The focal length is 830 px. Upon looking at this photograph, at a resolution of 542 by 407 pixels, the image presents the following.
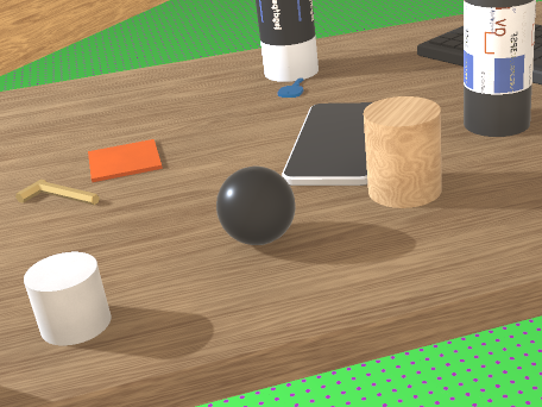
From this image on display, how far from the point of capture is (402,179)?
2.020 ft

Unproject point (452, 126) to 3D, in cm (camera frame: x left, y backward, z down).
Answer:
(-16.6, -74.9, -7.0)

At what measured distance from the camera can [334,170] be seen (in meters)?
0.678

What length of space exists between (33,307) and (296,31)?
46.1 cm

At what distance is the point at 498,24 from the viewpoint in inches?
26.43

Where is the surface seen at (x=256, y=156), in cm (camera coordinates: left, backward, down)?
(1.3, -73.9, -4.2)

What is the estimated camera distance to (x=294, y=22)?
86.7 cm

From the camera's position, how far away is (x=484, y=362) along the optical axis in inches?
71.29

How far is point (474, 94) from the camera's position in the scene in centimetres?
71.3

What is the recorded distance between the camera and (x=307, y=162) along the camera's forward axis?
698 millimetres

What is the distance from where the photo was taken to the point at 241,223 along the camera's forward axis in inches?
22.59

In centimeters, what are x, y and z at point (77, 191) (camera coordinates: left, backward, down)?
(15.9, -69.8, -1.0)

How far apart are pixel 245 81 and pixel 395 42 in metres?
0.195

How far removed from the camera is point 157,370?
49.2cm
